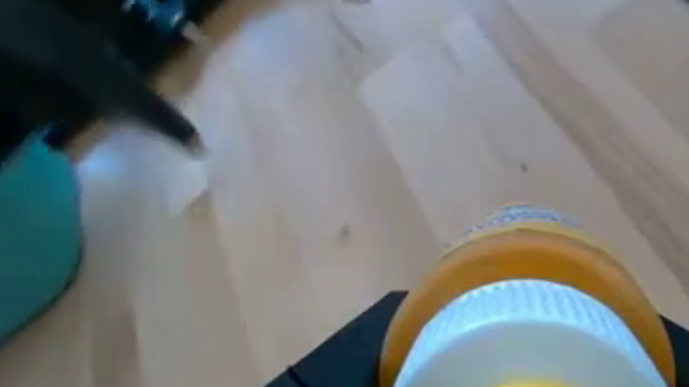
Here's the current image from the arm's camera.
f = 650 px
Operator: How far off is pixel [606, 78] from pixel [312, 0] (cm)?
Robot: 27.7 centimeters
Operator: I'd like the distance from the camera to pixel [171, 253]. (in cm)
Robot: 51.0 centimeters
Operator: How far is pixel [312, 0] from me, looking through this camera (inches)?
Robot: 21.3 inches
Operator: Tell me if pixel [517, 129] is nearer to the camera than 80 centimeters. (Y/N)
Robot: Y
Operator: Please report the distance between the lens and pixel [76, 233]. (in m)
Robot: 0.584 meters
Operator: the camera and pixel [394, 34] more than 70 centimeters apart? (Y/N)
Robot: N
